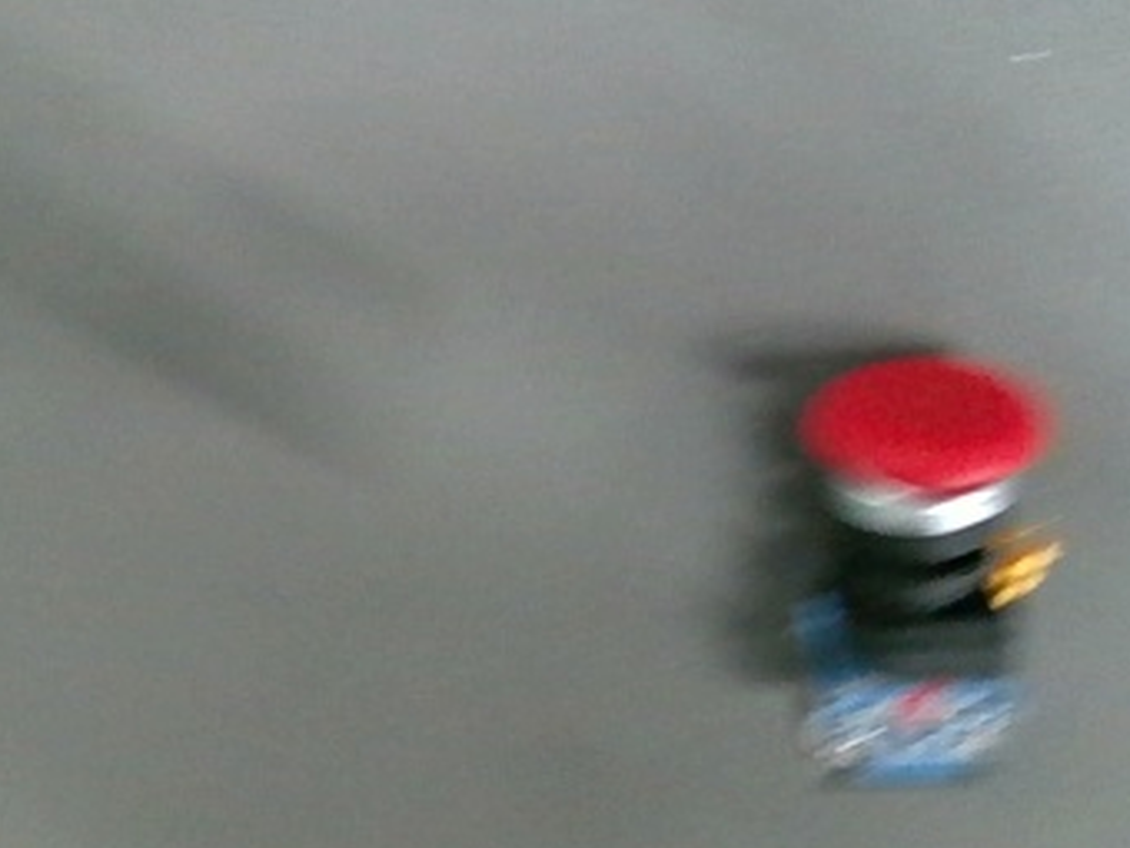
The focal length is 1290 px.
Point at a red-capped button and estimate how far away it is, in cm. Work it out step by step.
Pixel: (938, 427)
Edges: (809, 400), (1044, 445)
Apparent span = sqrt((1044 - 809)^2 + (445 - 400)^2) = 239 px
Physical span: about 4.1 cm
Distance from the camera = focal length * physical span / apparent span = 1290 * 4.1 / 239 = 22.1 cm
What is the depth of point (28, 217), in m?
0.240
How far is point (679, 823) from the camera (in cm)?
29.6
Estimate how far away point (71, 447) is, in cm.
26.2
